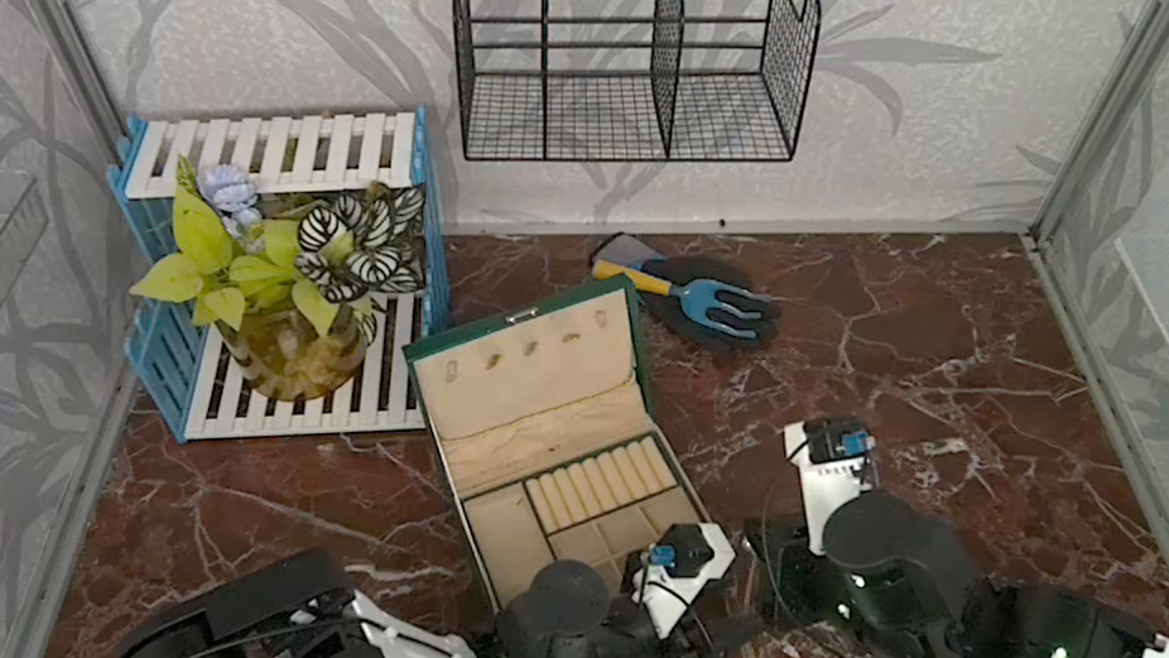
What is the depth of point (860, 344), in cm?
111.7
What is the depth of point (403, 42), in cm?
105.9
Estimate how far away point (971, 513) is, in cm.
97.5
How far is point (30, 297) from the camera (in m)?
0.992
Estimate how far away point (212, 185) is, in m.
0.866
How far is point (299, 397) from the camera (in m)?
1.041
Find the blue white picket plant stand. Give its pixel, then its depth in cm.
(285, 273), 85.1 cm
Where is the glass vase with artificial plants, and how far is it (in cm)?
(289, 284), 84.9 cm
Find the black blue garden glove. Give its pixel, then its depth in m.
(620, 250), 1.198 m
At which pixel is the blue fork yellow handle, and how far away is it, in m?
(701, 302), 1.120 m
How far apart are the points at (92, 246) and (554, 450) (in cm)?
61.8
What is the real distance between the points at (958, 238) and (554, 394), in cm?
66.6
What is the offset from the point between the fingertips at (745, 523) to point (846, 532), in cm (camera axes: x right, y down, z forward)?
2.3, -3.9, -18.9
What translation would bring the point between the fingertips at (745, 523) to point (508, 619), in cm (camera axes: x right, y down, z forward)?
-18.2, 4.5, -9.2
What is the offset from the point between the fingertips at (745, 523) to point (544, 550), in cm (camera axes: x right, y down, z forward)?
-16.2, 6.1, 15.2
